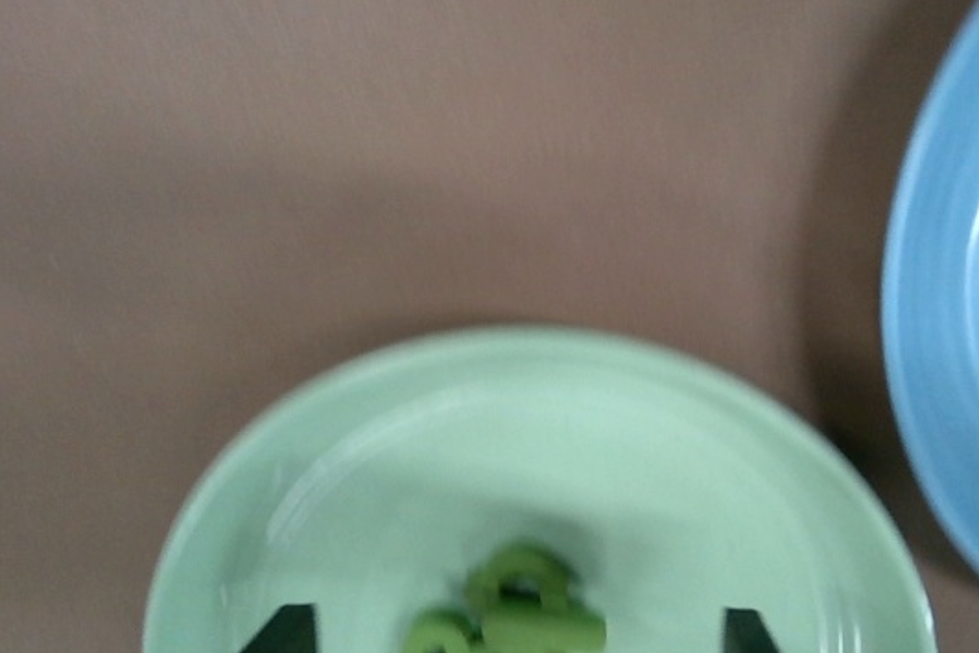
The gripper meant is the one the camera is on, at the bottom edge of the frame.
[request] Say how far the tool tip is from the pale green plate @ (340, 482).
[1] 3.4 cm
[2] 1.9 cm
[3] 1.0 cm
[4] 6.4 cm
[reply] [4]
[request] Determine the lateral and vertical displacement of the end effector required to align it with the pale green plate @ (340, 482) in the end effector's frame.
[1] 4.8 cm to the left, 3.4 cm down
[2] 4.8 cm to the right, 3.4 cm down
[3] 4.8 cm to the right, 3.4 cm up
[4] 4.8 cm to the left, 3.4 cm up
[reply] [4]
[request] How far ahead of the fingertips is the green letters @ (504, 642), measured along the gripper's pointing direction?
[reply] 1.9 cm.
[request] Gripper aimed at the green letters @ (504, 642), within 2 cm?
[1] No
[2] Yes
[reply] [2]
